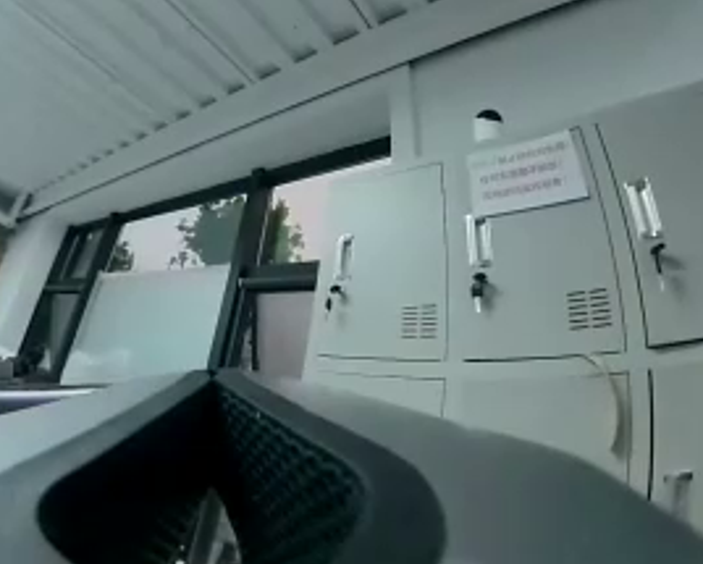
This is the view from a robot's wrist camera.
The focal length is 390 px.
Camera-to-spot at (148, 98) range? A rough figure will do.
2.0 meters.
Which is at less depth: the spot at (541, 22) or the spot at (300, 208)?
The spot at (541, 22).
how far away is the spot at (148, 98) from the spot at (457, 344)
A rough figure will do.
2.3 meters.
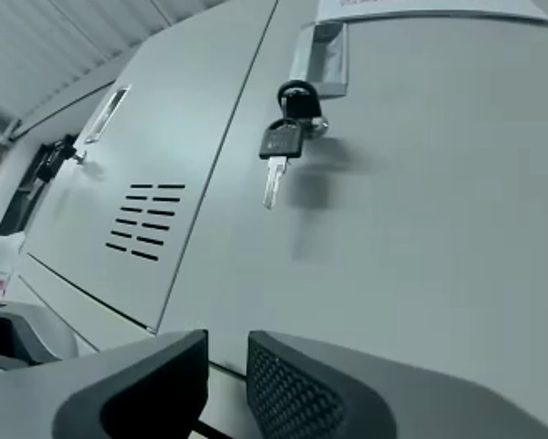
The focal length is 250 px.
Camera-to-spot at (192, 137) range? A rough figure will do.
0.2 meters.
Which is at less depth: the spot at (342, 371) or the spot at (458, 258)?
The spot at (342, 371).
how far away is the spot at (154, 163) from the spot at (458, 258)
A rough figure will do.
0.2 meters.
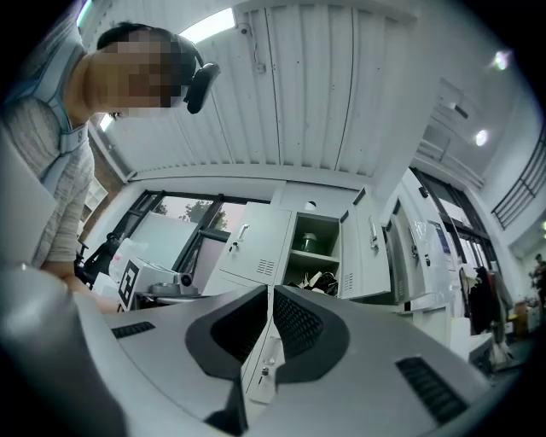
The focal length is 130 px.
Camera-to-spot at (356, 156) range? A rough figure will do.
1.2 meters.
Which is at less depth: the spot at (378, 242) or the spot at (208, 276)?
The spot at (378, 242).
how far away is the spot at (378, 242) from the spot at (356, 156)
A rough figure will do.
1.4 meters.
